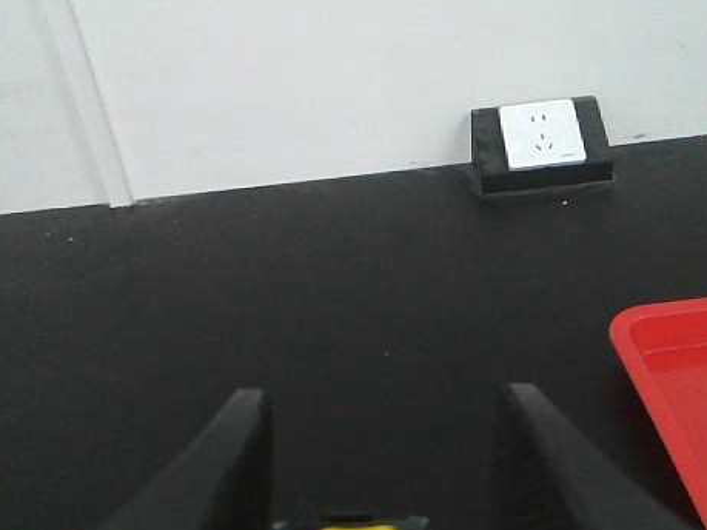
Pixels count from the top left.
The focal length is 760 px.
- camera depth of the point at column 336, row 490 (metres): 0.52
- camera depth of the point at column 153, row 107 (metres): 0.89
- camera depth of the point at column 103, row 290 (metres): 0.78
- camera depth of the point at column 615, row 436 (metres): 0.52
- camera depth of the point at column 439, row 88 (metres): 0.88
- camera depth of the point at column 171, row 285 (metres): 0.77
